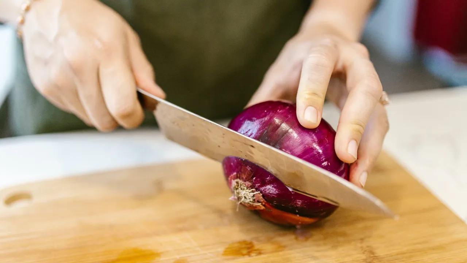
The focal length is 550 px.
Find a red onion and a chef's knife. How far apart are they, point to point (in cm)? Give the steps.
Red onion: at (290, 142), depth ~ 37.0 cm
Chef's knife: at (261, 156), depth ~ 36.3 cm
Difference in the image plane ~ 2.2 cm
Depth difference = 37.0 - 36.3 = 0.7 cm
Total distance = sqrt(difference in the image plane**2 + depth difference**2) = sqrt(2.2**2 + 0.7**2) = 2.3 cm
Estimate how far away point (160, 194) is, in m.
0.456
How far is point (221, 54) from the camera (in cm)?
53.6
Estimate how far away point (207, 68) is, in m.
0.542
